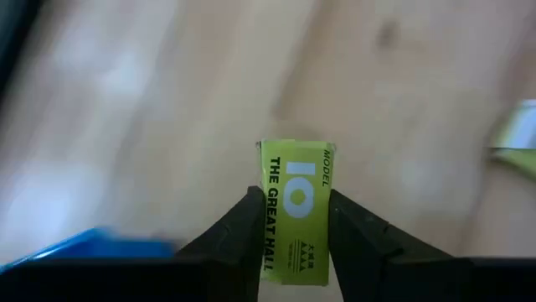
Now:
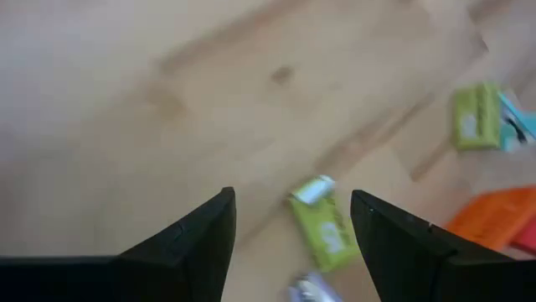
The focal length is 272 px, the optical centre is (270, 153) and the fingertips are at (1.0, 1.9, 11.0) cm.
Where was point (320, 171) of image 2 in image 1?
[515, 99]
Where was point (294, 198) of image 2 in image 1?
[503, 150]
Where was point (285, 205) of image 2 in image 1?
[495, 162]
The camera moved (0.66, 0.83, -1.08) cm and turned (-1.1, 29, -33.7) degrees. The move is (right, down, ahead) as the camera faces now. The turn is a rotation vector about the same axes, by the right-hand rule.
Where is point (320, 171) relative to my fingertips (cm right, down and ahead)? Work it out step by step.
In image 1: (515, 99)
Lens distortion: small, but the shift is too small to rely on once the turn is undone
Depth by eye: about 19.3 cm
Right of the camera = (x - centre x) * depth / focal length = (320 - 270) * 19.3 / 272 = 3.5 cm
Down from the camera = (y - centre y) * depth / focal length = (171 - 153) * 19.3 / 272 = 1.3 cm
Offset = (right, down, depth) - fingertips = (3.5, 1.3, 19.3) - (1.0, 1.9, 11.0) = (2.5, -0.6, 8.3) cm
Would the fingertips close on that exact spot? no
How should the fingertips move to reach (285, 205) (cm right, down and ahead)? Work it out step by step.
In image 1: (495, 162)
Lens distortion: small, but the shift is too small to rely on once the turn is undone
Depth by eye: about 18.1 cm
Right of the camera = (x - centre x) * depth / focal length = (285 - 270) * 18.1 / 272 = 1.0 cm
Down from the camera = (y - centre y) * depth / focal length = (205 - 153) * 18.1 / 272 = 3.5 cm
Offset = (right, down, depth) - fingertips = (1.0, 3.5, 18.1) - (1.0, 1.9, 11.0) = (0.0, 1.6, 7.1) cm
Would the fingertips close on that exact spot? no
